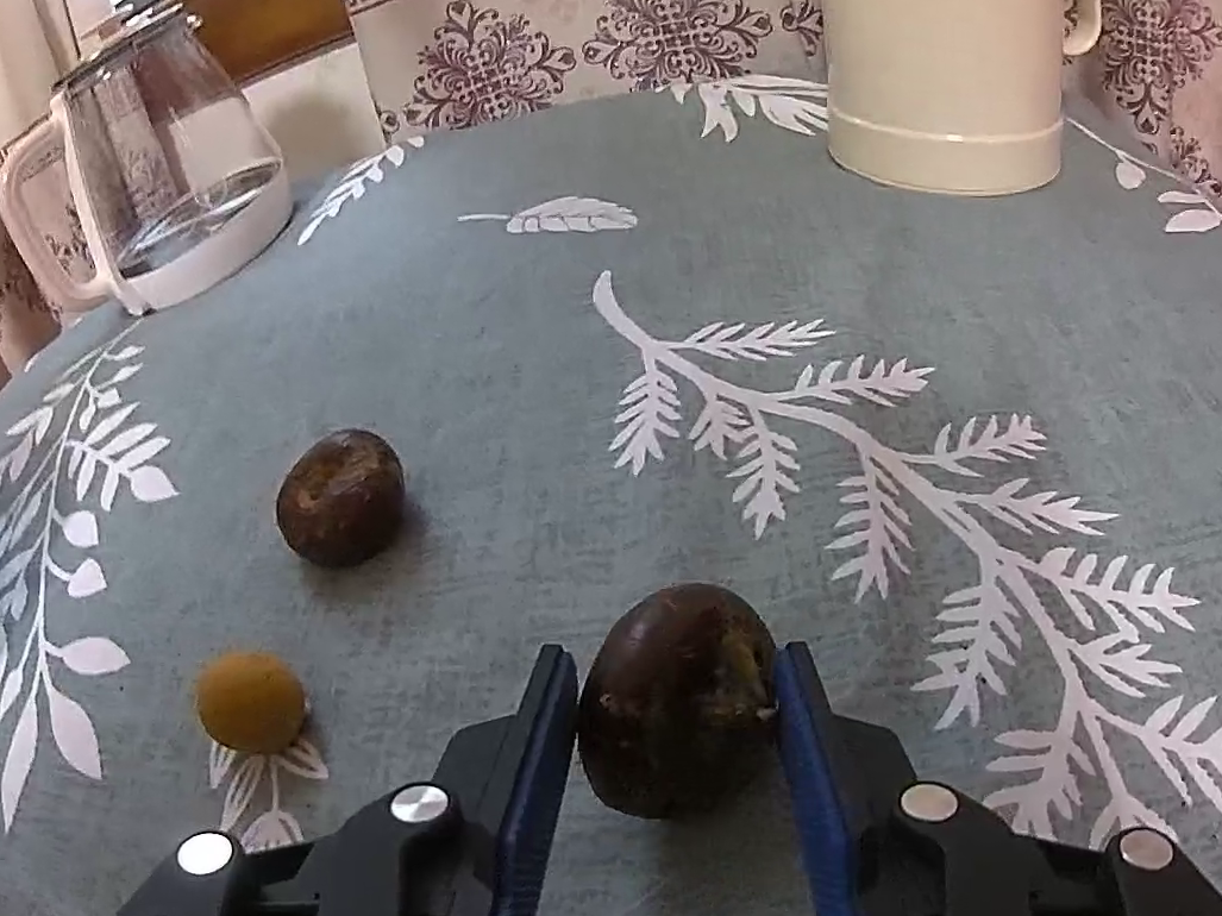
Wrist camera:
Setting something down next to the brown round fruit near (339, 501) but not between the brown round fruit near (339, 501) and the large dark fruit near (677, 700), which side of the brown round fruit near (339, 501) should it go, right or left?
Left
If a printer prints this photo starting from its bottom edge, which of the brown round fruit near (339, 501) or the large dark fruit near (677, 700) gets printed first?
The large dark fruit
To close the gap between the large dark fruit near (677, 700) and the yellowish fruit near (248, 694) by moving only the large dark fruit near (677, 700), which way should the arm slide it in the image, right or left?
Left
